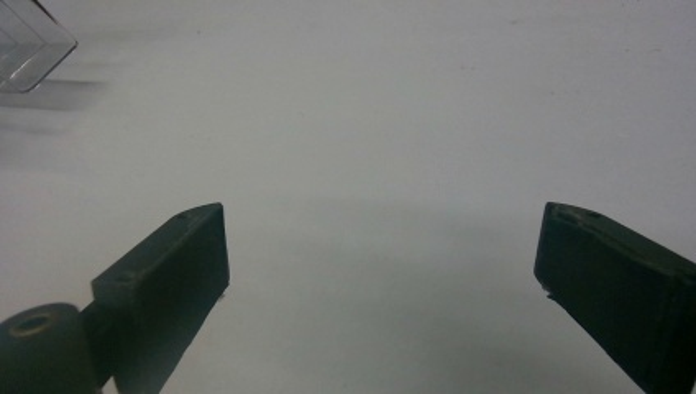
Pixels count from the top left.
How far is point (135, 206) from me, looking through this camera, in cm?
About 21.6 centimetres.
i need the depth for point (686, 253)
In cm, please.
About 13.5 centimetres.
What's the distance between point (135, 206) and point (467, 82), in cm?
About 21.3 centimetres.
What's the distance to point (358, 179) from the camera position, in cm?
About 18.9 centimetres.
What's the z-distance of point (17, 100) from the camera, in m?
About 0.334 metres.
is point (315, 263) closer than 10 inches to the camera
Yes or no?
Yes.
